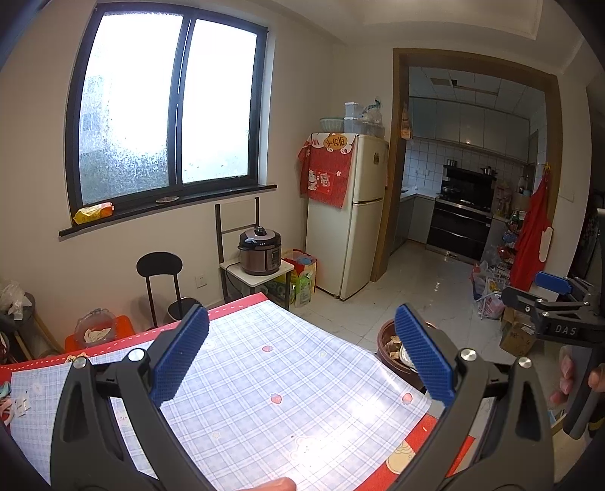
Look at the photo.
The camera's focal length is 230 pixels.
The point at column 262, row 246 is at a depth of 138.3cm.
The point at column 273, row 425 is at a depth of 35.9cm.
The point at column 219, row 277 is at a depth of 165.1cm.
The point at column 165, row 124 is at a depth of 113.0cm.
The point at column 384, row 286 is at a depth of 219.6cm.
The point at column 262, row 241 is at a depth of 138.8cm.
